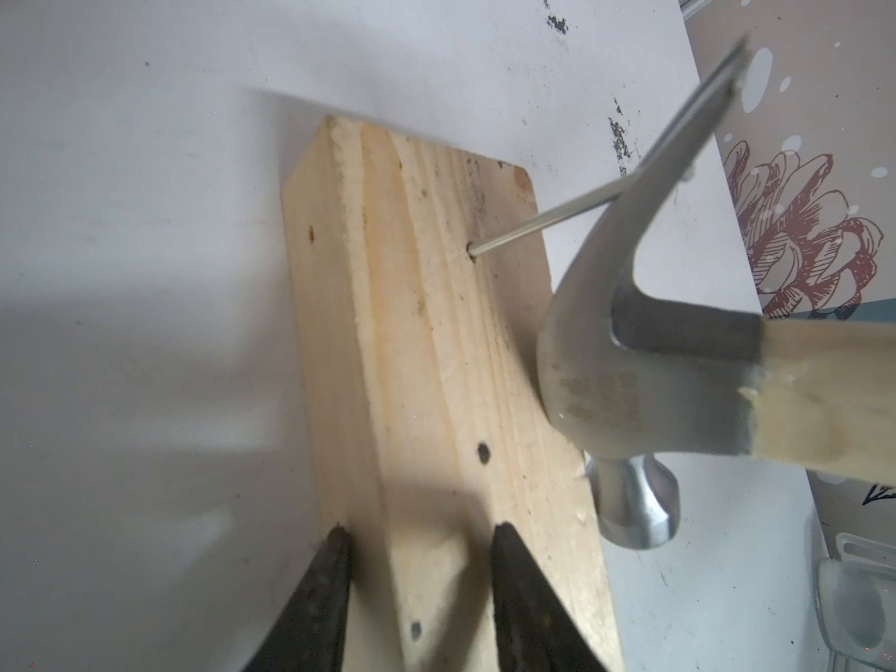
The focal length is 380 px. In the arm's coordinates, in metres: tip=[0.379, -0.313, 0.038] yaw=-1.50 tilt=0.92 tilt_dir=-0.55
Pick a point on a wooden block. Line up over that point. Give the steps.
Wooden block: pixel (441, 456)
Spot straight below the gripper: (419, 542)
Gap right in the image ≈ -0.002 m
Gap up in the image ≈ 0.020 m
Image right, in the arm's axes = (cos(yaw), sin(yaw)) = (cos(-1.50), sin(-1.50)) = (0.071, -0.997)
Image up, in the arm's axes = (-sin(yaw), cos(yaw)) = (0.997, 0.071)
Move = gap right × image right + gap up × image up = -0.002 × (0.071, -0.997) + 0.020 × (0.997, 0.071) = (0.020, 0.003) m
Target = tip + move = (0.379, -0.313) + (0.020, 0.003) = (0.399, -0.310) m
Length of the move = √(0.020² + 0.003²) = 0.02022 m
Lined up before the move (within 0.02 m)? 0.02022 ≥ 0.02, so no
